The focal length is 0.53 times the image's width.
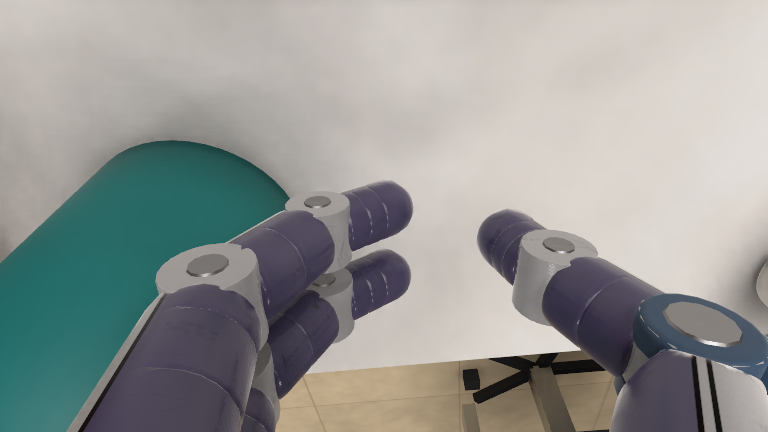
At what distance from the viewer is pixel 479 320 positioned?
27.0cm

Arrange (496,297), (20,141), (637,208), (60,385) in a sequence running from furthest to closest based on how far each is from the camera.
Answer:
(496,297)
(637,208)
(20,141)
(60,385)

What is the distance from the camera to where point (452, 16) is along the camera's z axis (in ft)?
0.53

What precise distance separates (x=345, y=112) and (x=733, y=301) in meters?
0.27

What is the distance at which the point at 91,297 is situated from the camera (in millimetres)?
118

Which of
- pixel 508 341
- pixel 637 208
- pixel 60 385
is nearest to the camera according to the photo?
pixel 60 385

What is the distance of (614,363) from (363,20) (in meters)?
0.14

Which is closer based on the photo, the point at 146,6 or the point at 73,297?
the point at 73,297

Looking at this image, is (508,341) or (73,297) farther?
(508,341)

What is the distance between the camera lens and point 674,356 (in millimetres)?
69

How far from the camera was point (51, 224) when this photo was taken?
145 mm

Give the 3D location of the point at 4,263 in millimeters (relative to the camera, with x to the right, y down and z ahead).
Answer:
(-123, 15, 134)

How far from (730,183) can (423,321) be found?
182 millimetres

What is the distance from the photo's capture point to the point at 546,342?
285mm

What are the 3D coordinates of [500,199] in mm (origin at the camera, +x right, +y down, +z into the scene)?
(60, -8, 213)

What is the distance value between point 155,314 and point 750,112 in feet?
0.80

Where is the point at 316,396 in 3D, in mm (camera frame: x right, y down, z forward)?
(-273, 731, 1673)

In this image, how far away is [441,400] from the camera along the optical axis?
1.71 meters

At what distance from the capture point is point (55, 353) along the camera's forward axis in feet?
0.36

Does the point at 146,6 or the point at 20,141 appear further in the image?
the point at 20,141

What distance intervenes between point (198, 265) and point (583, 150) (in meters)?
0.18

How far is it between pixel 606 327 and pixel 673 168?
0.16m

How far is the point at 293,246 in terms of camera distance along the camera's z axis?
88 mm
